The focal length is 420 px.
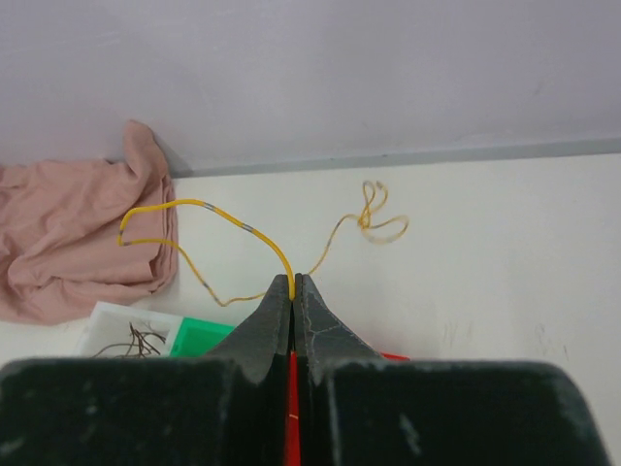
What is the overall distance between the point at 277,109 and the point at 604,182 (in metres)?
0.42

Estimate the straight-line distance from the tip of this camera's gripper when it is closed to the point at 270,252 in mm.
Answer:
419

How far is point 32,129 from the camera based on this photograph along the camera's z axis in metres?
0.65

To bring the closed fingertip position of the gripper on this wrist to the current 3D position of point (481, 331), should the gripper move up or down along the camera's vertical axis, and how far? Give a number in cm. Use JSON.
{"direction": "down", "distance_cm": 8.9}

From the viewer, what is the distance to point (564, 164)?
21.35 inches

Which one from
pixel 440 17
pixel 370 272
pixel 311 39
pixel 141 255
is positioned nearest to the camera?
pixel 440 17

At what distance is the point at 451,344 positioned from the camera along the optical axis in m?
0.46

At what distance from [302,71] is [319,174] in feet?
0.51

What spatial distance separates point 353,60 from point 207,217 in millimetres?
301

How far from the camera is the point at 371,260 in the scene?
20.81 inches

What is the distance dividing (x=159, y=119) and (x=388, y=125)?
33.0 cm

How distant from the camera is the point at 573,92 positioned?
1.656 feet

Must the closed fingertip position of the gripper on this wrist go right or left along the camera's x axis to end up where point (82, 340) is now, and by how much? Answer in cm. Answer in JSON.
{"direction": "left", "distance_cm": 25.2}

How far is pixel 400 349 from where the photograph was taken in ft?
1.52

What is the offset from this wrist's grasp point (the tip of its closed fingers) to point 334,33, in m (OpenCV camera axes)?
(0.033, -0.239, 0.317)

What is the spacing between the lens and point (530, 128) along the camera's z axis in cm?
56.0

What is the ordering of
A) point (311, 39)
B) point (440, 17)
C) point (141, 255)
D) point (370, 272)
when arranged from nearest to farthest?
1. point (440, 17)
2. point (311, 39)
3. point (370, 272)
4. point (141, 255)

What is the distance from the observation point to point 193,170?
0.69 meters

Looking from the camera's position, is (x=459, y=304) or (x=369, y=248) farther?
(x=369, y=248)

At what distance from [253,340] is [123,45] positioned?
0.53m

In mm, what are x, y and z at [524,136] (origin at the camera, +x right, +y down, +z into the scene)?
(287, -130, 570)

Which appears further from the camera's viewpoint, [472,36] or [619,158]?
[619,158]

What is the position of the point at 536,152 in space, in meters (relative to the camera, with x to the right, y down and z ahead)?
(0.302, -0.107, 0.568)

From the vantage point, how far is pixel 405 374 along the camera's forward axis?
0.109 feet

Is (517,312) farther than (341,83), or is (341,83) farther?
(341,83)

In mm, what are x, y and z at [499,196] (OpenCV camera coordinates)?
(239, -46, 538)

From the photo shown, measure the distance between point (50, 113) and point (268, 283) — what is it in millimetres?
422
